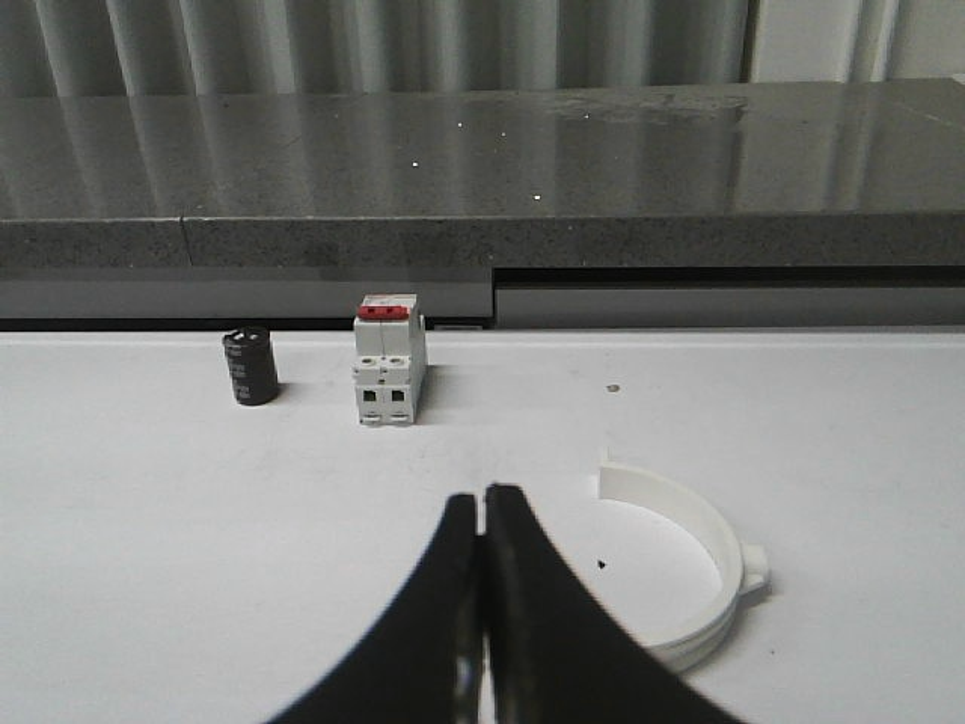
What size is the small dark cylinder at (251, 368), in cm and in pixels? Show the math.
Actual size ≈ 5.2 cm
Opposite edges: (244, 327), (258, 404)
Apparent size = √((258 − 244)² + (404 − 327)²) = 78 px
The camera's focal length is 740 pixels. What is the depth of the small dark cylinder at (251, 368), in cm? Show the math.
Depth = focal length × actual size ÷ apparent size = 740 × 5.2 ÷ 78 = 49.3 cm
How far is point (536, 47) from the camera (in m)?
1.00
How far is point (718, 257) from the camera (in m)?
0.53
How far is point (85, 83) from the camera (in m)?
1.08
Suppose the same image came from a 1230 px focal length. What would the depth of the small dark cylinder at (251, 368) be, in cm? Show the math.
Depth = focal length × actual size ÷ apparent size = 1230 × 5.2 ÷ 78 = 82.0 cm
